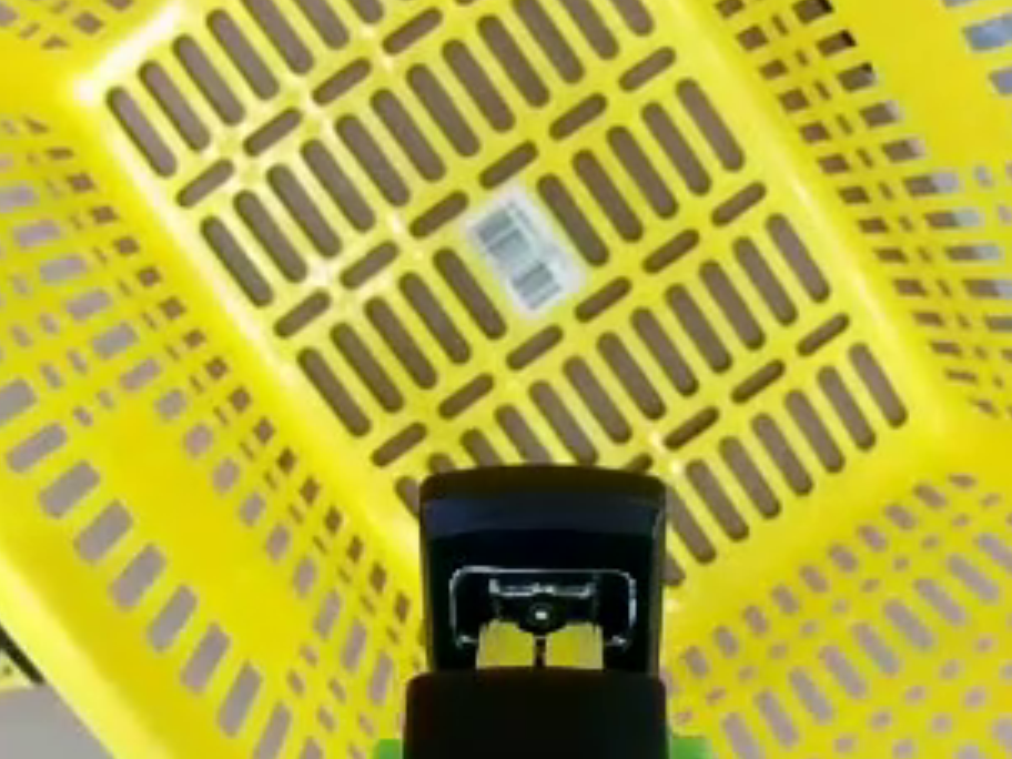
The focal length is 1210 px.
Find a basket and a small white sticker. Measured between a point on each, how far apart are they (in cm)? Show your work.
Basket: pixel (241, 78), depth ≈ 36.9 cm
Small white sticker: pixel (514, 234), depth ≈ 38.5 cm
Difference across the image ≈ 10.1 cm
Depth difference = 38.5 − 36.9 = 1.6 cm
Straight-line distance = √(difference across the image² + depth difference²) = √(10.1² + 1.6²) = 10.2 cm
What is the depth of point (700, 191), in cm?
39.0
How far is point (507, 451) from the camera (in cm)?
40.1
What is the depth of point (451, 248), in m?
0.385
